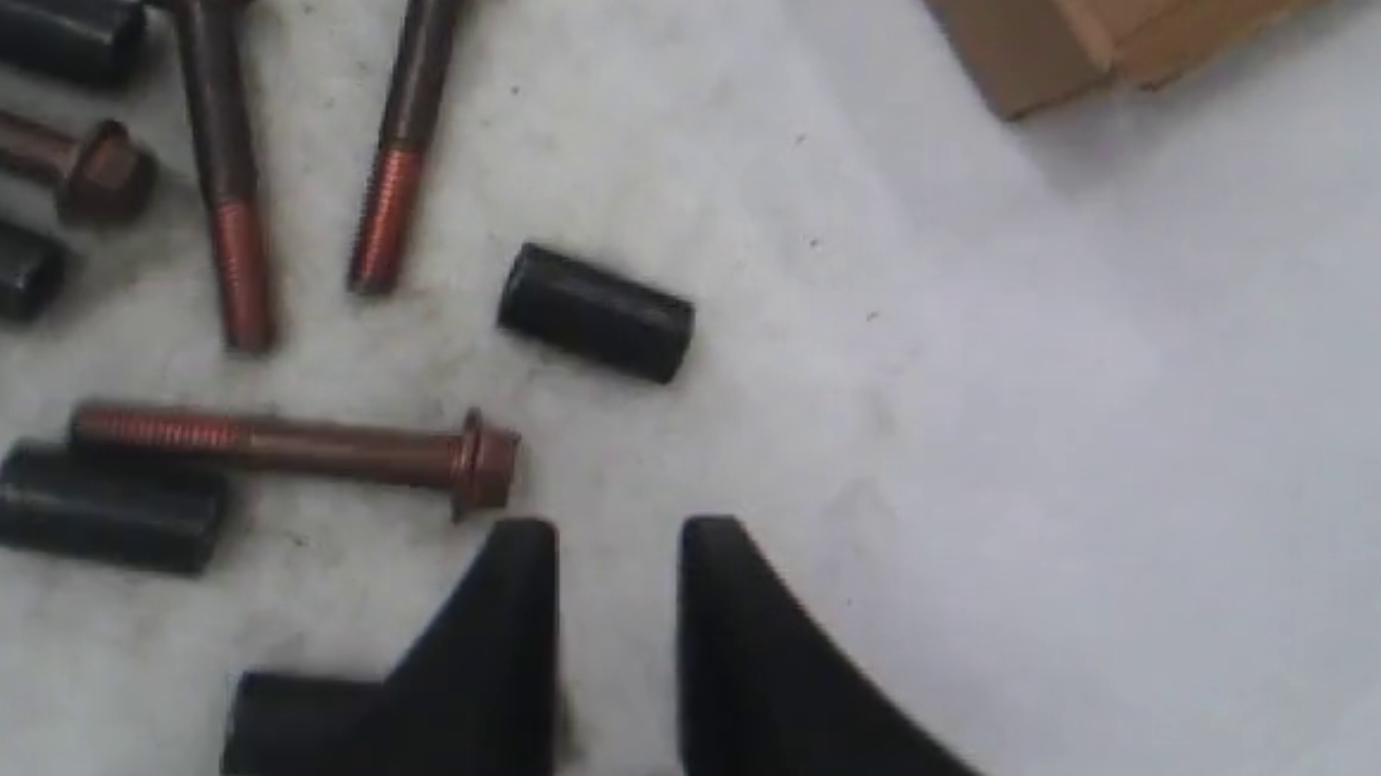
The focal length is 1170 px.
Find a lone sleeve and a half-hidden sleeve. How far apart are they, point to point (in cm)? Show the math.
Lone sleeve: pixel (598, 315), depth ≈ 20.7 cm
Half-hidden sleeve: pixel (298, 724), depth ≈ 19.0 cm
Offset across the image ≈ 8.1 cm
Depth offset = 20.7 - 19.0 = 1.7 cm
Total distance = √(offset across the image² + depth offset²) = √(8.1² + 1.7²) = 8.3 cm
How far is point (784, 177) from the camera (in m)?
0.230
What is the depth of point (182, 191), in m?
0.210
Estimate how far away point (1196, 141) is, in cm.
24.5
